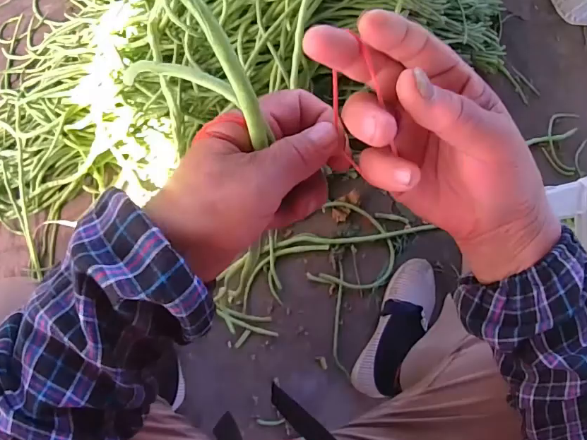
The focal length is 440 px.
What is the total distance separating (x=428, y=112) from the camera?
0.569ft

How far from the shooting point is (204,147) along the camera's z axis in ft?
0.637

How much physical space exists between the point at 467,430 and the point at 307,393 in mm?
380

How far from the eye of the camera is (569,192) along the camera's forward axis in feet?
1.488

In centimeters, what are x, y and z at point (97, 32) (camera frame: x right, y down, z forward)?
(-28.9, -29.9, 57.9)

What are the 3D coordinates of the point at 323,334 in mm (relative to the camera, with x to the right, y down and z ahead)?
(51, 184, 690)

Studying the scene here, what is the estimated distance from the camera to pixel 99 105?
0.581 meters

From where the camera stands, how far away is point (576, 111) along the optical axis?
2.770 ft

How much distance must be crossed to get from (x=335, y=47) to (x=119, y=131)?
1.661 feet

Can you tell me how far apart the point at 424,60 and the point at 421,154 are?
50 millimetres

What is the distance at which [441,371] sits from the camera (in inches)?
14.50

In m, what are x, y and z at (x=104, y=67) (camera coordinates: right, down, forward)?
(-0.271, -0.234, 0.575)

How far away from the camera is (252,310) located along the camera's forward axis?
679mm

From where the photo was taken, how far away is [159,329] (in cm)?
19.4

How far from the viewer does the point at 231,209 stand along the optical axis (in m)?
0.180
